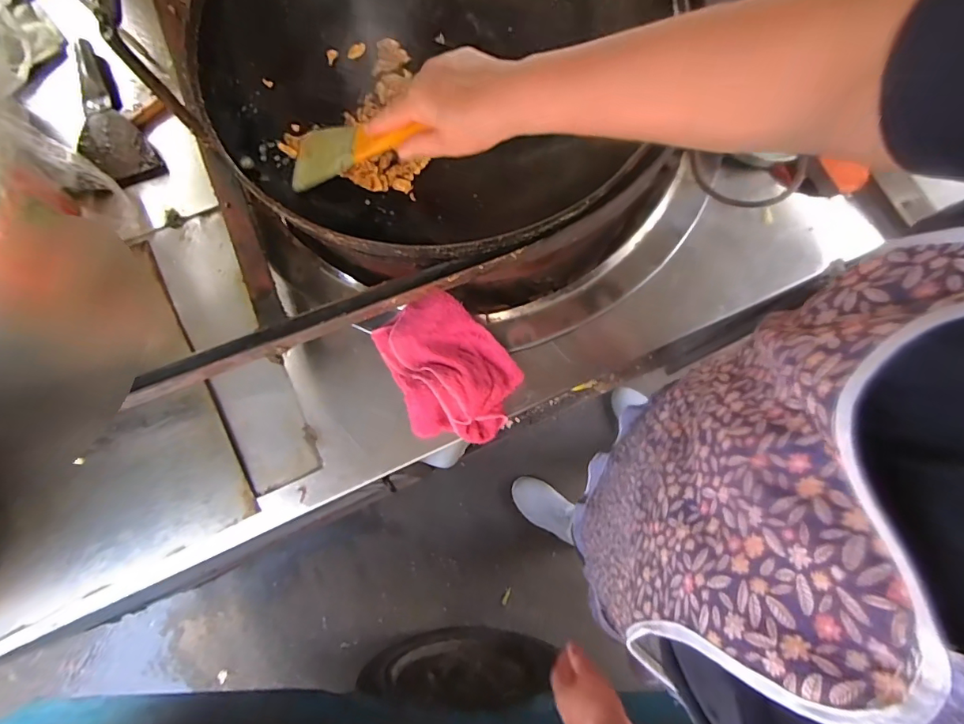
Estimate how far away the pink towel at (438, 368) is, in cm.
53.9
